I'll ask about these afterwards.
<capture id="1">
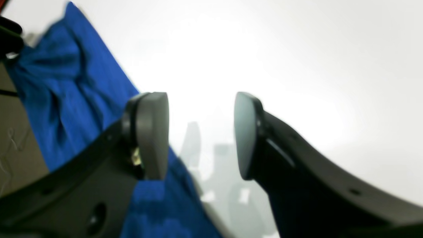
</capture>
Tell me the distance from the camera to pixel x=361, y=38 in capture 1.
17.0cm
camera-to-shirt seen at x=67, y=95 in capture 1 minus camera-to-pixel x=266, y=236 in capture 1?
9.8cm
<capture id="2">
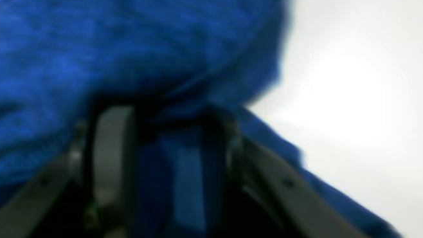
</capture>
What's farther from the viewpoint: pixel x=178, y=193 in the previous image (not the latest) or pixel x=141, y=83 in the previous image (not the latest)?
Pixel x=141, y=83 in the previous image (not the latest)
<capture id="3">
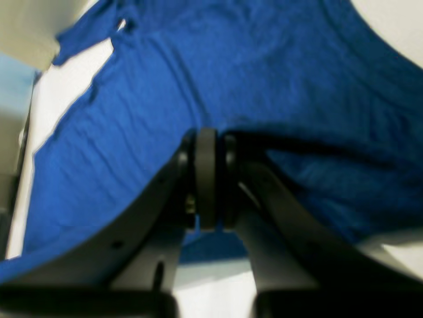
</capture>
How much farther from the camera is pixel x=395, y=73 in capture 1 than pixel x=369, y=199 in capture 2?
3.3cm
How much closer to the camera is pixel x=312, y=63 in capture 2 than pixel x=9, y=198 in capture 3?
57.0cm
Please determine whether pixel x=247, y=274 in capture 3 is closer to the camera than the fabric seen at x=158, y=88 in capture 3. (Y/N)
Y
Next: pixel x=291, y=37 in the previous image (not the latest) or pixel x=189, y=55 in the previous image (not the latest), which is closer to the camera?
Pixel x=189, y=55 in the previous image (not the latest)
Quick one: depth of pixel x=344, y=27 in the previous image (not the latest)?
12.6cm
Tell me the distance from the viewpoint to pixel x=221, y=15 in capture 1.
22.1cm
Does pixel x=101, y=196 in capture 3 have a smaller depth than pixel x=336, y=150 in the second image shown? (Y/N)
N
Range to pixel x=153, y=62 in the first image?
24.3cm
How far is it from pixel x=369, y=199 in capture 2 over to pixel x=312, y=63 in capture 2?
5.2cm
